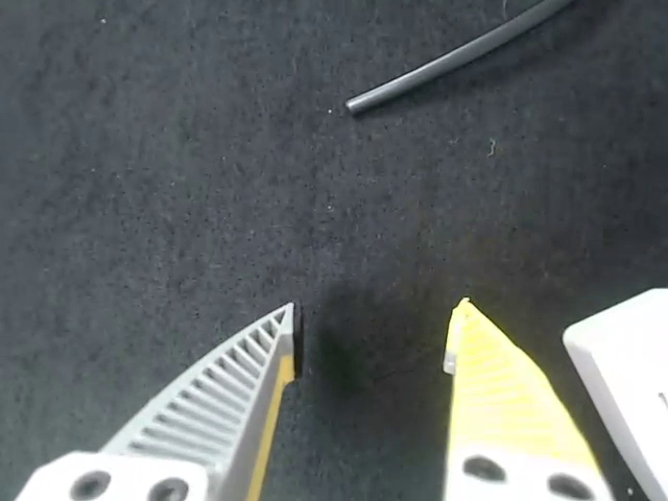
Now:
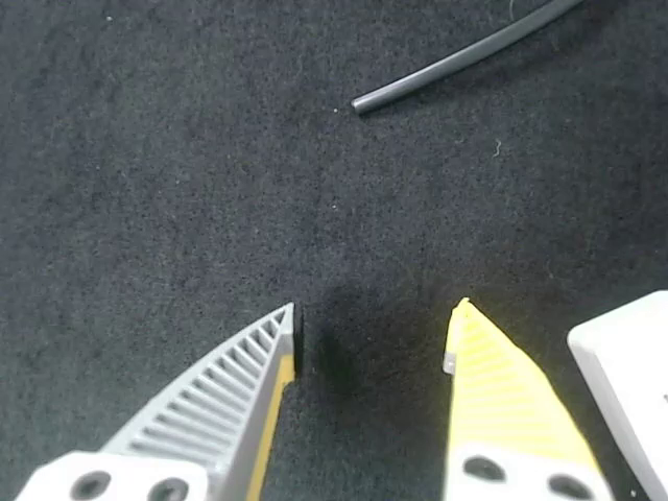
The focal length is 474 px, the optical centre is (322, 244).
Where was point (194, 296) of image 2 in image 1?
[190, 298]
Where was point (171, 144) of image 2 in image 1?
[166, 146]
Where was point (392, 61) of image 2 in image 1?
[387, 61]
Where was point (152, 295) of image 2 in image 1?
[149, 298]
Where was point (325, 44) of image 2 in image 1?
[319, 45]
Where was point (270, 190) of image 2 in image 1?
[266, 191]
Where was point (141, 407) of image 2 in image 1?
[139, 408]
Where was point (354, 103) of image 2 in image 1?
[348, 104]
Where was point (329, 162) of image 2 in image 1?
[324, 162]
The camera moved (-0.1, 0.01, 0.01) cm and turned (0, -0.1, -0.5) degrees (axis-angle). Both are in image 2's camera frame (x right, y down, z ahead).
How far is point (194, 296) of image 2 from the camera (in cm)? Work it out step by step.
Match in image 1: (190, 298)
Lens distortion: small
Without the rotation = (190, 298) rotated by (0, 0.1, 0.5) degrees = (190, 297)
Shift in x = 190 - 194 = -4 px, too small to triangulate
Depth by eye: about 13.7 cm
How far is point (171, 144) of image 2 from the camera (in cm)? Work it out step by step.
Match in image 1: (166, 146)
Lens distortion: small
Without the rotation = (166, 146) rotated by (0, 0.1, 0.5) degrees = (168, 145)
Shift in x = 168 - 171 = -3 px, too small to triangulate
Depth by eye: about 14.0 cm
